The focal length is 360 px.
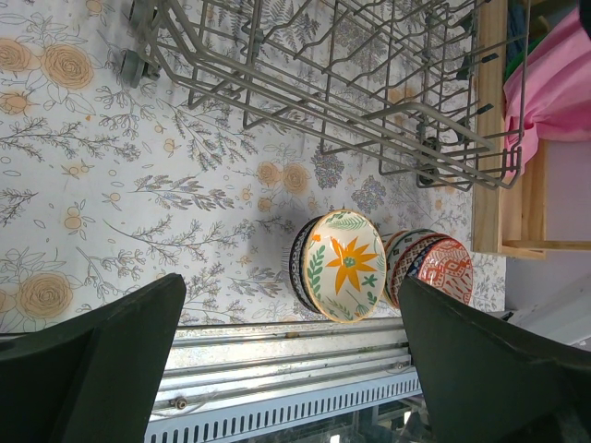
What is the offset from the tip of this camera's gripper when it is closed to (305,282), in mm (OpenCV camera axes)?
(11, 37, 210)

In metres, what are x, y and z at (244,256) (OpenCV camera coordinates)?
(-0.063, 0.033, 0.418)

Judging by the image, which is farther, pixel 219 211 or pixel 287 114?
pixel 287 114

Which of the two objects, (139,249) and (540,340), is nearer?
(540,340)

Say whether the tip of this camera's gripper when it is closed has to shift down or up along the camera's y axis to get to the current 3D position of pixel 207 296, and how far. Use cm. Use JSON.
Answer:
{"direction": "down", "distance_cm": 5.7}

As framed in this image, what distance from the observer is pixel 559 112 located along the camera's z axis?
2.508ft

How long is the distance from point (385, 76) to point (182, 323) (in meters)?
0.476

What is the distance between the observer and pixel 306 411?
464 mm

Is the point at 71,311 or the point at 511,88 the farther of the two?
the point at 511,88

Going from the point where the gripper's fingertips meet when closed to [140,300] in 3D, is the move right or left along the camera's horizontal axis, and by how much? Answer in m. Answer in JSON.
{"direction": "left", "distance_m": 0.045}

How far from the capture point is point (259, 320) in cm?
42.8

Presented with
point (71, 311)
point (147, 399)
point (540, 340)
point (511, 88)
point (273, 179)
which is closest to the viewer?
point (540, 340)

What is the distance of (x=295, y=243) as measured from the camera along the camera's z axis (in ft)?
1.267

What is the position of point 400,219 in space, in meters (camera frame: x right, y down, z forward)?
(0.167, -0.014, 0.588)

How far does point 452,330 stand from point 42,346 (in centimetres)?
9.8

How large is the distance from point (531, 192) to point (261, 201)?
723 mm

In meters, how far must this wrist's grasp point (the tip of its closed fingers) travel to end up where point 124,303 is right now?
0.066

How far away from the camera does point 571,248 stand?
672mm

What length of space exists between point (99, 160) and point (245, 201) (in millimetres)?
155

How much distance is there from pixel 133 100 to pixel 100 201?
10.5 cm

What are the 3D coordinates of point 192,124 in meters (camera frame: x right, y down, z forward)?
(-0.114, -0.111, 0.384)

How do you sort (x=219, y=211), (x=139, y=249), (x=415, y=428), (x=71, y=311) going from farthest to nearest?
(x=415, y=428)
(x=219, y=211)
(x=139, y=249)
(x=71, y=311)

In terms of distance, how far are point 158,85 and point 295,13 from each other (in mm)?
223

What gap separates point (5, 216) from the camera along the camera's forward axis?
289 mm

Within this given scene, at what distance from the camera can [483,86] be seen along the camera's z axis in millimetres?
731

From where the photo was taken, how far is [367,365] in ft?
1.750

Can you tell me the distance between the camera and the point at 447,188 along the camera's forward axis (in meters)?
0.673
